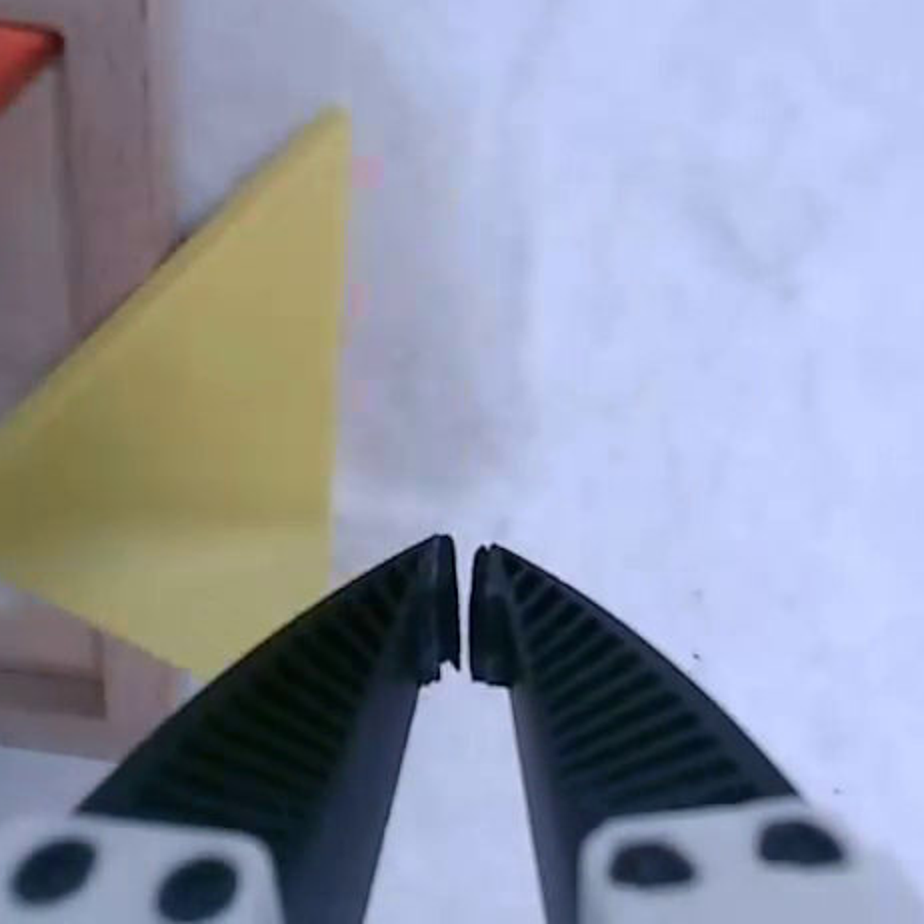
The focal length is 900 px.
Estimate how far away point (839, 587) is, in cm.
14.8
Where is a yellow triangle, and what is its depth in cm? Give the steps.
Position in the image: (149, 495)
Edges: (121, 308), (329, 521)
Apparent size = √((329 - 121)² + (521 - 308)²) = 298 px
Actual size ≈ 4.5 cm
Distance from the camera = focal length · actual size / apparent size = 900 · 4.5 / 298 = 13.6 cm
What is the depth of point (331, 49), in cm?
11.2
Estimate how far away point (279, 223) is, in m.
0.121
